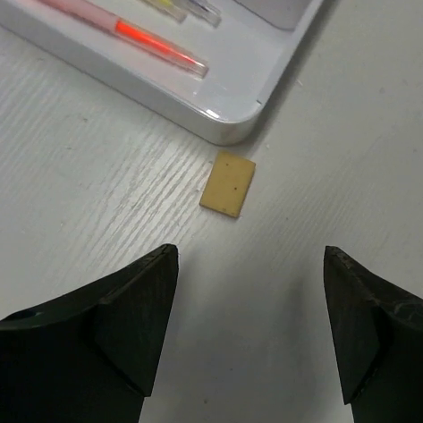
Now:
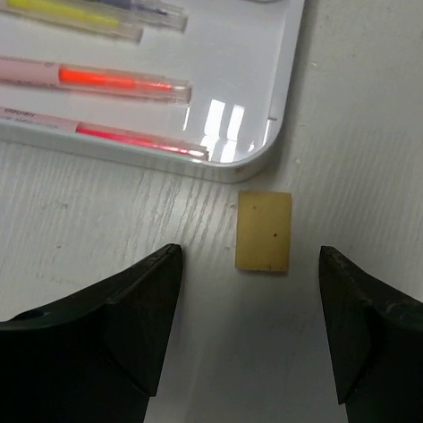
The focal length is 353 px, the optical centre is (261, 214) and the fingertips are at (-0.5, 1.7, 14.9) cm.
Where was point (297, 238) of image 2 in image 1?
[252, 197]
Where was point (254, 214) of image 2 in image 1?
[225, 169]
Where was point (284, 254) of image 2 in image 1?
[238, 204]
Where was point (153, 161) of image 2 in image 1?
[164, 106]
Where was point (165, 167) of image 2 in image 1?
[171, 115]
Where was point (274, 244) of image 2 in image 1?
[232, 195]
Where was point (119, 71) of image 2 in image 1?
[160, 38]
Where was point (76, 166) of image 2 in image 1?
[103, 94]
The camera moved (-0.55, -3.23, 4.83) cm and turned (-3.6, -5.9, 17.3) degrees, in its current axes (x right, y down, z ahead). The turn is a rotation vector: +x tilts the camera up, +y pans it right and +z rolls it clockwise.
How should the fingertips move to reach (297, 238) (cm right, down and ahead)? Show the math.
In image 1: (252, 197)
Lens distortion: small
Corrected for the turn = (252, 197) rotated by (3.6, 5.9, -17.3) degrees = (280, 173)
Parallax in y = 173 − 238 = -65 px
Pixels from centre = 173 − 214 = -41 px
Depth = (focal length × move down − pixels from centre × move ahead) / parallax = (353 × (-3.23) − (-41) × 4.83) / (-65) = (-1140.19 − (-198.03)) / (-65) = -942.16 / (-65) = 14.5 cm
Right of the camera = (x − centre x) × depth / focal length = (297 − 261) × 14.5 / 353 = 1.5 cm
Down from the camera = (y − centre y) × depth / focal length = (238 − 214) × 14.5 / 353 = 1.0 cm
Offset = (right, down, depth) − fingertips = (1.5, 1.0, 14.5) − (-0.5, 1.7, 14.9) = (2.0, -0.7, -0.4) cm
Is that point where the fingertips would close? maybe
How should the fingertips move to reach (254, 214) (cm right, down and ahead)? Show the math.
In image 1: (225, 169)
Lens distortion: small
Corrected for the turn = (225, 169) rotated by (3.6, 5.9, -17.3) degrees = (246, 154)
Parallax in y = 154 − 214 = -60 px
Pixels from centre = 154 − 214 = -60 px
Depth = (focal length × move down − pixels from centre × move ahead) / parallax = (353 × (-3.23) − (-60) × 4.83) / (-60) = (-1140.19 − (-289.8)) / (-60) = -850.39 / (-60) = 14.2 cm
Right of the camera = (x − centre x) × depth / focal length = (254 − 261) × 14.2 / 353 = -0.3 cm
Down from the camera = (y − centre y) × depth / focal length = (214 − 214) × 14.2 / 353 = 0.0 cm
Offset = (right, down, depth) − fingertips = (-0.3, 0.0, 14.2) − (-0.5, 1.7, 14.9) = (0.2, -1.7, -0.7) cm
Is that point where the fingertips would close? maybe
